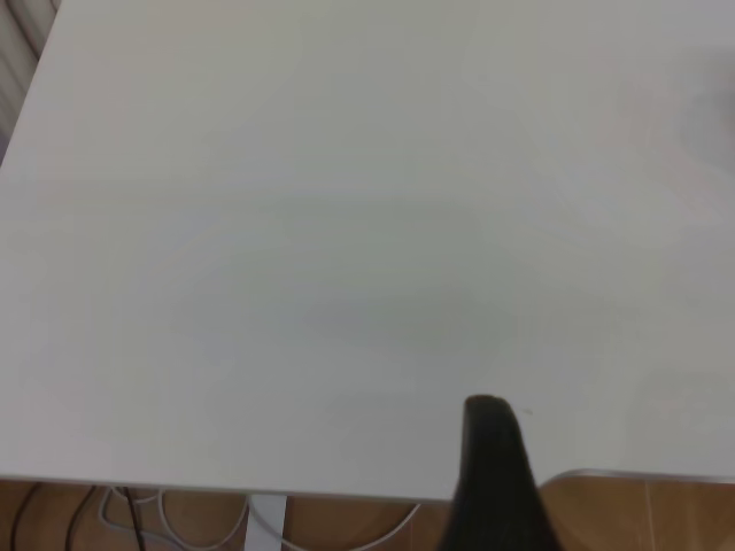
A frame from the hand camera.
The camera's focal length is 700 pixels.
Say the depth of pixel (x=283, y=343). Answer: I'd say 50.0 centimeters.
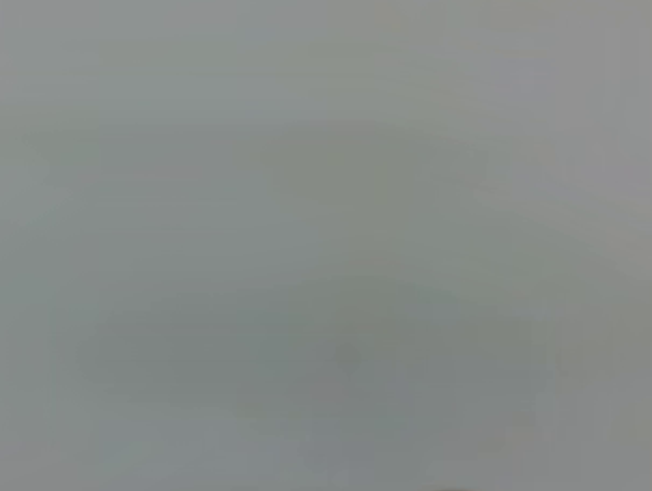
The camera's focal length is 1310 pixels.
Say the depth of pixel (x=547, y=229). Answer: I'd say 53.4 centimeters.
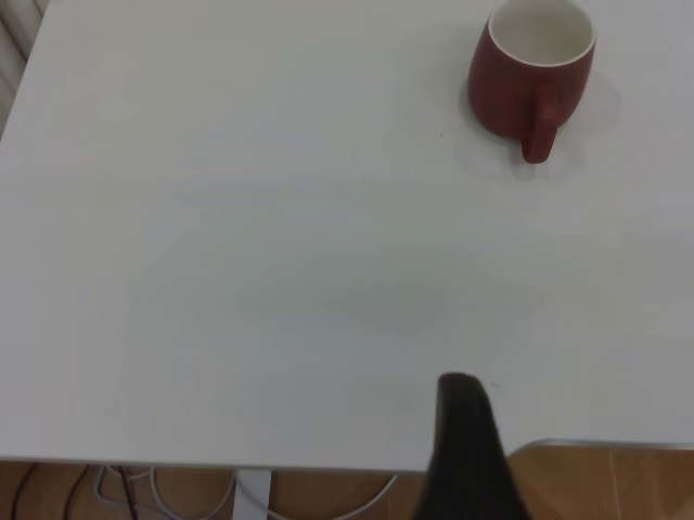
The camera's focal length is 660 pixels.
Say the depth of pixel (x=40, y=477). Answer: I'd say 127.5 centimeters.
